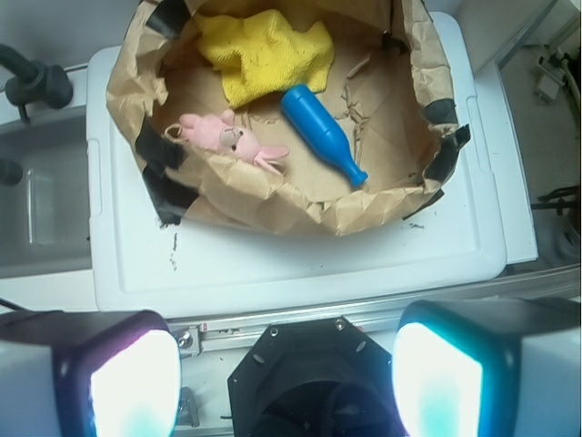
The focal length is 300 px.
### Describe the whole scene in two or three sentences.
An open brown paper bag with black patches around its rim sits on a white plastic surface, and inside it are a yellow cloth, a blue bottle-shaped object and a pink plush toy. A grey sink with a dark faucet is on the left. Parts of a gripper show along the bottom edge.

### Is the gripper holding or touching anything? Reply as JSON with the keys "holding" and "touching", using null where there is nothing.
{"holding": null, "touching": null}

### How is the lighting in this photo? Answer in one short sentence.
The scene is brightly lit, with glowing, overexposed patches on the gripper's fingers at the bottom left and right.

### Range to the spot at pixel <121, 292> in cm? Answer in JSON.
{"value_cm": 30.8}

